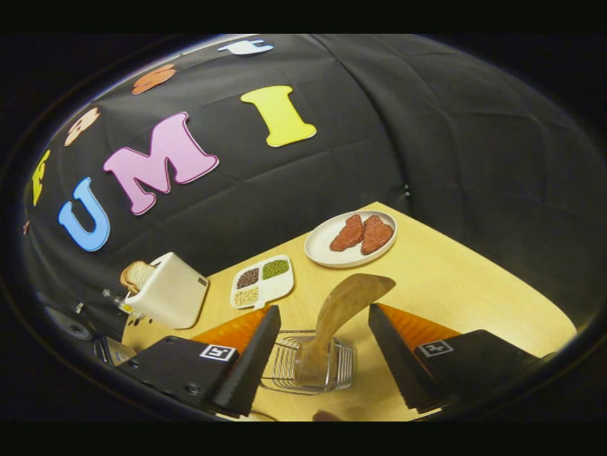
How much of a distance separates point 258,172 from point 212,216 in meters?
0.191

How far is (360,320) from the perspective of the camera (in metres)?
0.204

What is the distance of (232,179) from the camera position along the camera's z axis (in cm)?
47.1

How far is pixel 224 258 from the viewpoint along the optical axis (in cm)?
57.1

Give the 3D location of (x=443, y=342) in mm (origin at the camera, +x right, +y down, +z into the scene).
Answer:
(69, 63, 56)

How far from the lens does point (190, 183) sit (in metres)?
0.437

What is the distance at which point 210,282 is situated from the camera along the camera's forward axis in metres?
0.454

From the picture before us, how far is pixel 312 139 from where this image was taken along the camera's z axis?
473 millimetres

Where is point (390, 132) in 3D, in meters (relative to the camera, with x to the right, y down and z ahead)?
(0.284, -0.380, 0.520)

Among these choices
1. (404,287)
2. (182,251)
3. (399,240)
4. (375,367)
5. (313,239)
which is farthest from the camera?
(182,251)

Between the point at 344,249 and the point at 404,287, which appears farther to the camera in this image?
the point at 344,249

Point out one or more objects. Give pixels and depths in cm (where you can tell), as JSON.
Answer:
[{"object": "wooden spoon", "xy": [348, 301]}, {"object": "white toaster", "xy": [168, 297], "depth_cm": 29.4}, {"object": "wire chopstick holder", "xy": [288, 370]}]

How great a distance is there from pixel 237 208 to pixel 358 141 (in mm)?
419

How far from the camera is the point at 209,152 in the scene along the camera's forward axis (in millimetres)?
415

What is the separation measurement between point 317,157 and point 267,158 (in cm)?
13.8

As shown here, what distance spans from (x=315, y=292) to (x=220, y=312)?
0.687 feet

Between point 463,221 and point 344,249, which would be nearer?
point 344,249

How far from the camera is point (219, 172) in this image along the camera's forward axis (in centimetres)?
45.1
